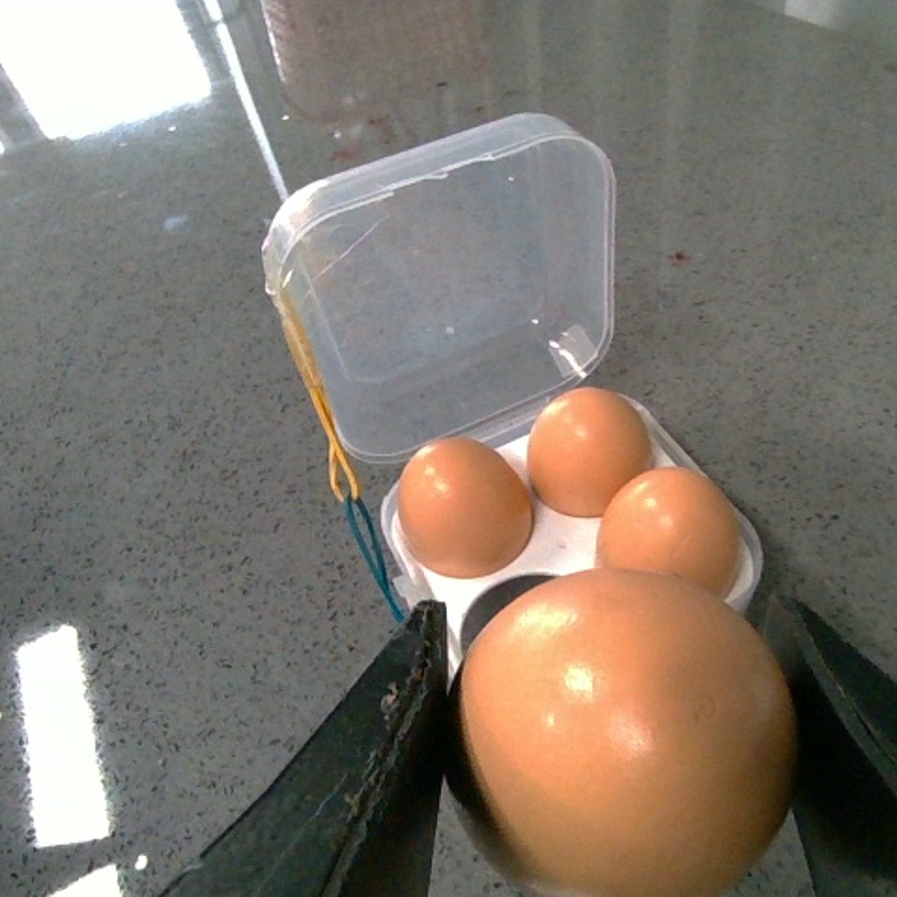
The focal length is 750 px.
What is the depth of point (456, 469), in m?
0.228
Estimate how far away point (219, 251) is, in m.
0.448
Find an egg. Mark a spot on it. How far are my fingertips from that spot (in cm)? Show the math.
Where the fingertips would meet: pixel (589, 624), depth ≈ 10.0 cm
Egg: pixel (623, 767), depth ≈ 7.4 cm
Ahead = object depth - fingertip depth = 7.4 - 10.0 = -2.6 cm
Right of the fingertips ≈ 0.1 cm
Down from the fingertips ≈ 0.9 cm
Distance = √(ahead² + right² + down²) = √((-2.6)² + 0.1² + 0.9²) = 2.8 cm
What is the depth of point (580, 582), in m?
0.091
